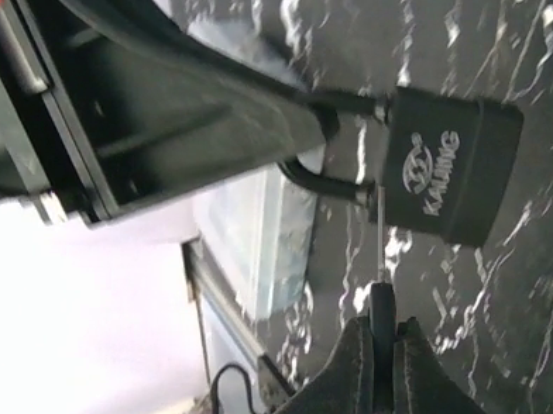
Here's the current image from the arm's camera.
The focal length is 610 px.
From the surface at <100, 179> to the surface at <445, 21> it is 6.5 inches.
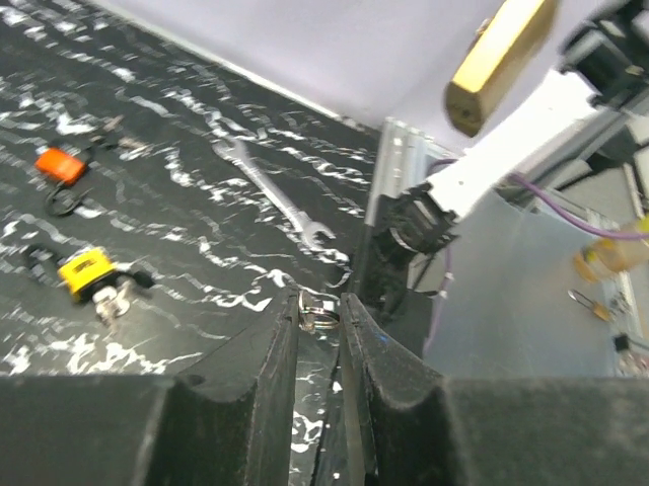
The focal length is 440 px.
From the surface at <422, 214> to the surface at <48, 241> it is 17.1 inches.
